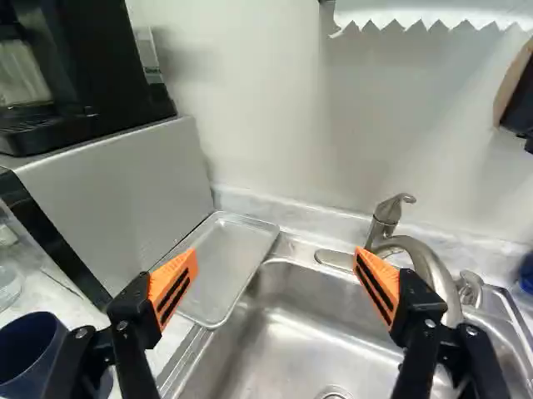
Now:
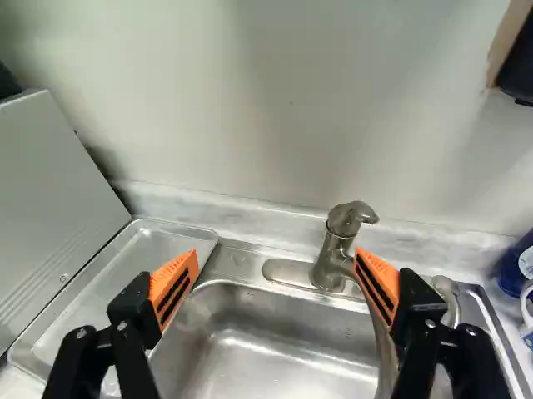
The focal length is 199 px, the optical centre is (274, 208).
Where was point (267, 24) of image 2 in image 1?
[343, 86]
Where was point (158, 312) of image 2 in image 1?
on the gripper
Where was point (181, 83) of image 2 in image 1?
[278, 117]
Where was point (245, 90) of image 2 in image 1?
[320, 123]
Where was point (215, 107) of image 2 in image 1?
[296, 133]
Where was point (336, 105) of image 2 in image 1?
[384, 135]
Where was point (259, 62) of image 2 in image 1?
[333, 107]
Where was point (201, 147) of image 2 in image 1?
[280, 160]
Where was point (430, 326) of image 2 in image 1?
on the gripper
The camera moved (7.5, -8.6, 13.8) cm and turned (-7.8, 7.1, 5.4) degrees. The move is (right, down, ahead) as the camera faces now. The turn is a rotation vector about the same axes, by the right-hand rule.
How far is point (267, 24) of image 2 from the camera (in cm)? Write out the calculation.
Same point in image 1: (343, 86)
Lens distortion: small
Corrected for the turn = (343, 86) rotated by (7.8, -7.1, -5.4) degrees = (308, 45)
Shift in x = 308 - 267 = 41 px
Pixels from centre = 308 - 274 = 34 px
Depth = (focal length · move right - pixels from centre · move ahead) / shift = (199 · 7.5 - 34 · 13.8) / 41 = (1492.5 - 469.2) / 41 = 1023.3 / 41 = 25.0 cm
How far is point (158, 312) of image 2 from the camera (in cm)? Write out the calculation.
Same point in image 1: it moves with the camera, so can't triangulate
Estimated depth ≈ 12.1 cm
